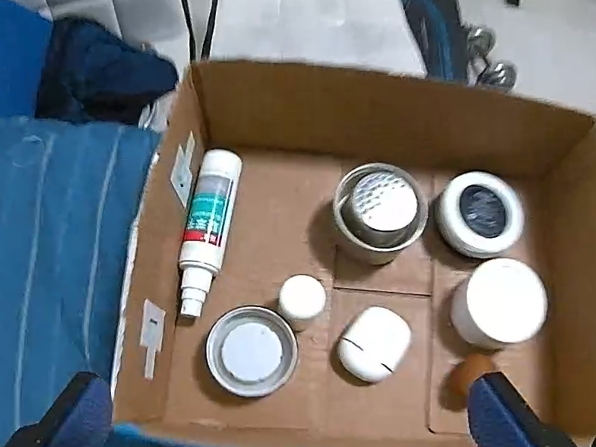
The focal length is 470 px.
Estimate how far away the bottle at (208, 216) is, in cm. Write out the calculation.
Actual span ~ 13.5 cm
Edges: (189, 317), (222, 150)
Span in pixels = sqrt((222 - 189)**2 + (317 - 150)**2) = 170 px
Depth = focal length * actual span / span in pixels = 470 * 13.5 / 170 = 37.3 cm
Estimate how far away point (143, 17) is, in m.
0.800
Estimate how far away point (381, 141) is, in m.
0.386
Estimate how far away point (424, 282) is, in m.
0.376
